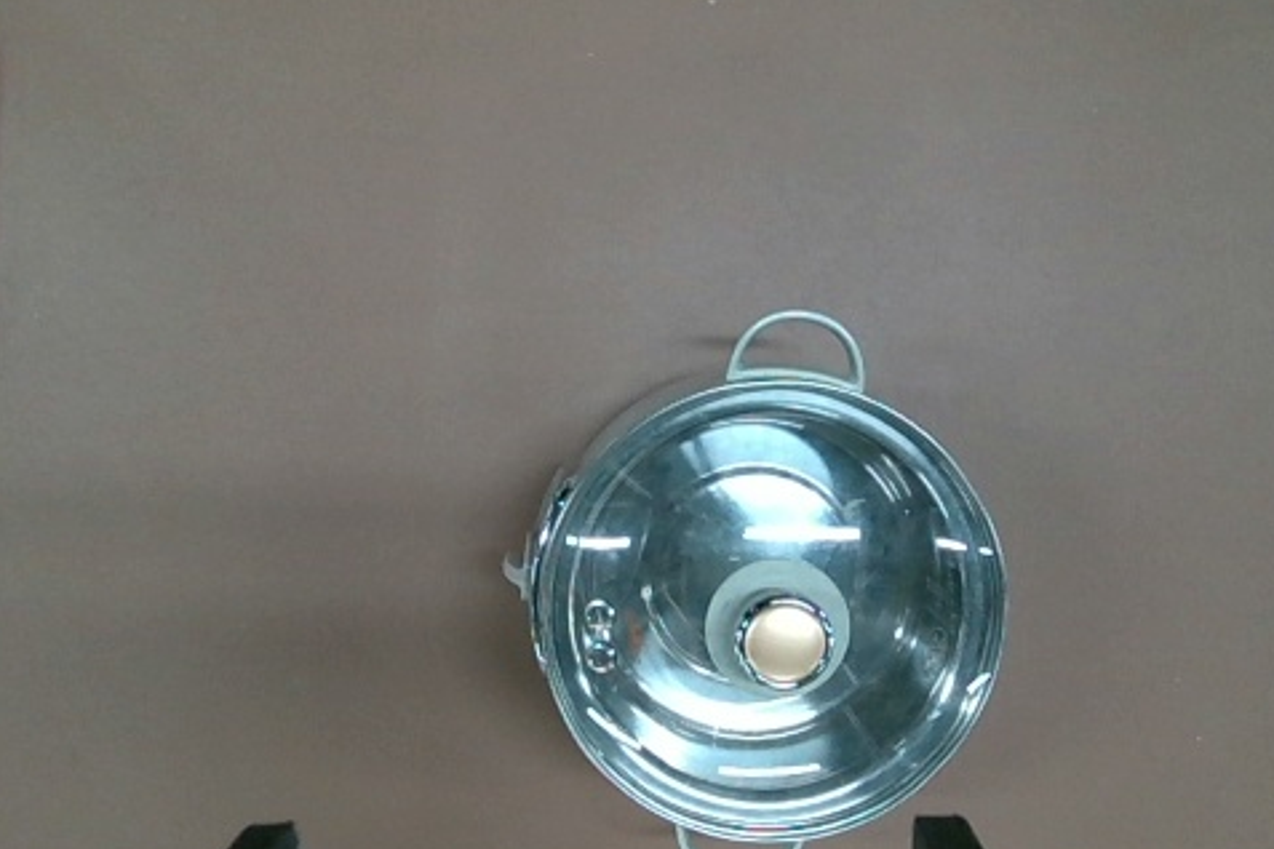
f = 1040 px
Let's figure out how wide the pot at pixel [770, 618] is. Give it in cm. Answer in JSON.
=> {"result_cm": 23.6}
